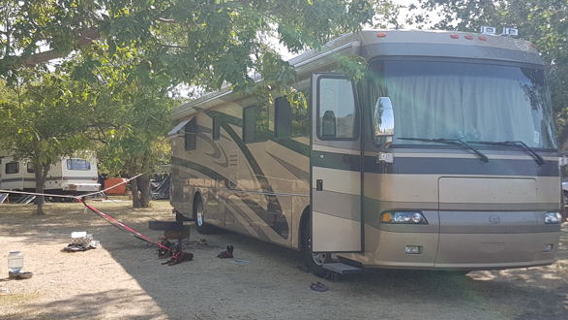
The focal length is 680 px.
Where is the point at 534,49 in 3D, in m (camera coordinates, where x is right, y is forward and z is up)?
(2.99, 8.31, 1.32)

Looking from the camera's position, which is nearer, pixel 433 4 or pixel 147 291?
pixel 147 291

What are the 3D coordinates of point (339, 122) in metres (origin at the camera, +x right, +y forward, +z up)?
(0.64, 8.00, 0.44)

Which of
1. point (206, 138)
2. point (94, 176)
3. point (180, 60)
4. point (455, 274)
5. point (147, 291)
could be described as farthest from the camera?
point (94, 176)

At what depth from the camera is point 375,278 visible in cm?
914

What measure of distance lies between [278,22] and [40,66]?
3.28 metres

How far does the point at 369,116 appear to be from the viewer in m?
7.78

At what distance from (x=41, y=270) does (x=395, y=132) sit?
18.7 feet

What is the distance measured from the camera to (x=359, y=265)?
8309 mm

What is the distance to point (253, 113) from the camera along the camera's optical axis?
35.7 feet

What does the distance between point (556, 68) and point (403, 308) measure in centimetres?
882

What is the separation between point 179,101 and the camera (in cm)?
2324

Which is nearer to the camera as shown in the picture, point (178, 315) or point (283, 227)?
point (178, 315)

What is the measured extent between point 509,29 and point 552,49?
264 inches

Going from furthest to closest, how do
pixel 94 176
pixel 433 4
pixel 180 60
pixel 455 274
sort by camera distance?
pixel 94 176 → pixel 433 4 → pixel 455 274 → pixel 180 60

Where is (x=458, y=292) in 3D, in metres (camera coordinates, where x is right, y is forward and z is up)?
(2.10, 8.37, -1.60)

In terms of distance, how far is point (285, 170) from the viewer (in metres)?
9.61

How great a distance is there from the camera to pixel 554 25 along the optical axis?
1409 centimetres

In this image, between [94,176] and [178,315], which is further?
[94,176]

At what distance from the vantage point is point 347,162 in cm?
794

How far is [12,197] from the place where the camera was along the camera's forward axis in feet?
104

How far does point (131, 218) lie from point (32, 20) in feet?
42.8

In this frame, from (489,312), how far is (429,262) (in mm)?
778
